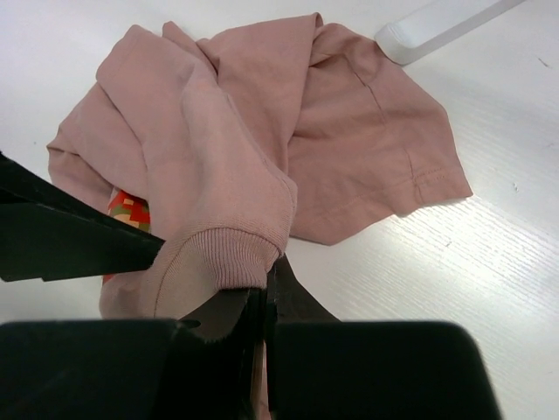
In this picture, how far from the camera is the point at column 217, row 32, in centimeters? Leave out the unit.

33.5

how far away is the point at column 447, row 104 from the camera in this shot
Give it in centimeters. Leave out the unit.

28.3

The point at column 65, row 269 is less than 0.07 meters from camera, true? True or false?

false

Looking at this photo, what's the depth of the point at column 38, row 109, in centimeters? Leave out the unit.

36.0

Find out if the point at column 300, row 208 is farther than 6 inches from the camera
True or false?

true

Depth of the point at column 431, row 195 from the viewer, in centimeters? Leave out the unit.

26.3

